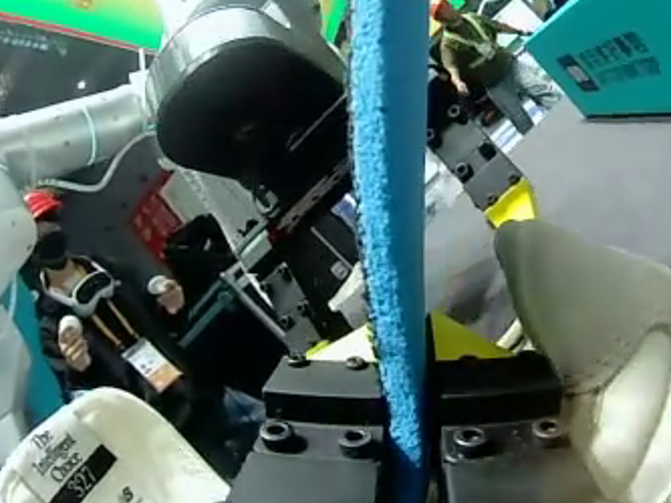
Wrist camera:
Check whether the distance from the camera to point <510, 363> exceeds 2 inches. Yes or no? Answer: yes
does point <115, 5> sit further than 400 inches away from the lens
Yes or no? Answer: no
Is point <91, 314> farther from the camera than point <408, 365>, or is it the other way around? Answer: point <91, 314>
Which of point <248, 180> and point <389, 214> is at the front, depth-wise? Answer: point <389, 214>
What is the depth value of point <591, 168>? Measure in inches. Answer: roughly 15.0 inches
